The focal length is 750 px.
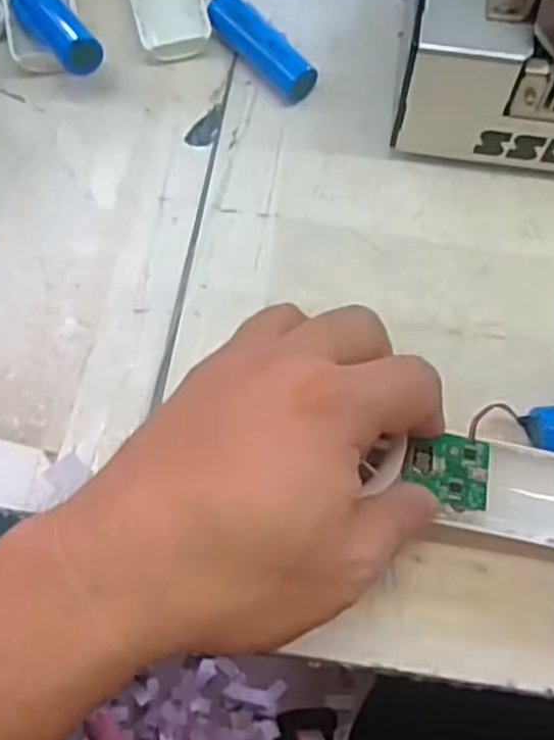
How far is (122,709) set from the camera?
0.952 metres

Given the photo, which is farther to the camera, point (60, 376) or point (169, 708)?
point (169, 708)

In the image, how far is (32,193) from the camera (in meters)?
0.376

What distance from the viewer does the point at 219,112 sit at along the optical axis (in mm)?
392

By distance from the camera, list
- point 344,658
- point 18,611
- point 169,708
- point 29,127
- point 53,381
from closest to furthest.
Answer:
1. point 18,611
2. point 344,658
3. point 53,381
4. point 29,127
5. point 169,708

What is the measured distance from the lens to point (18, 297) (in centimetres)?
35.6

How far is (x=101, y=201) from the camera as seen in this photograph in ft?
1.228

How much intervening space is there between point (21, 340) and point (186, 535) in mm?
172

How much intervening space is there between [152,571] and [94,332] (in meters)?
0.164

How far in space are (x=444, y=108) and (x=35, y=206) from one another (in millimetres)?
207

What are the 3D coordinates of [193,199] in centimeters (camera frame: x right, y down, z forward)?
(-4.2, -8.6, 37.4)

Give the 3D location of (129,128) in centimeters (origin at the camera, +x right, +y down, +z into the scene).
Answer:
(-7.8, -12.8, 39.0)

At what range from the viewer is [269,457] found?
22.7 cm

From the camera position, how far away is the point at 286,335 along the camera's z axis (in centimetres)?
27.0

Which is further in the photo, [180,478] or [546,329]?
[546,329]

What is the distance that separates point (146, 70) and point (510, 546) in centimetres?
29.9

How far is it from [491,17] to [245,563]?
0.805 feet

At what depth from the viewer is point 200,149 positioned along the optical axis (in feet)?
1.260

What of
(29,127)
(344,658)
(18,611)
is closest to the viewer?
(18,611)

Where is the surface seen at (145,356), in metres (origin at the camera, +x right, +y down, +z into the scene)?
(-0.061, -0.007, 0.348)

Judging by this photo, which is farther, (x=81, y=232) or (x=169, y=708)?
(x=169, y=708)

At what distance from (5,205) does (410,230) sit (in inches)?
7.99

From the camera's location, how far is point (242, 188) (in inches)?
14.86
